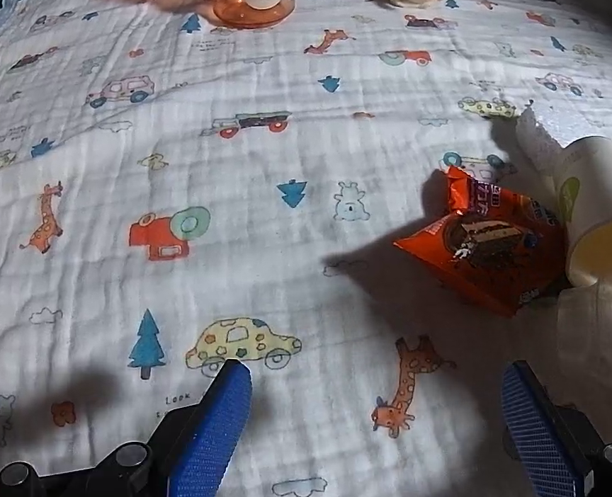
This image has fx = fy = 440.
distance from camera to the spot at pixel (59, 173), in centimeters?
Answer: 23.9 centimeters
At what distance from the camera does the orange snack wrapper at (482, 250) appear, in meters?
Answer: 0.191 meters
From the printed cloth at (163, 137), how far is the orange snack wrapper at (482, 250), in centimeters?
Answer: 19.7 centimeters
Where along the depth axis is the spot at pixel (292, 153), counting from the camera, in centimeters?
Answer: 25.4 centimeters
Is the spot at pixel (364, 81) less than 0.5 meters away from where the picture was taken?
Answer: yes
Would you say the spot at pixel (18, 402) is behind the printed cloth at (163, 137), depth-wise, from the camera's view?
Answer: no
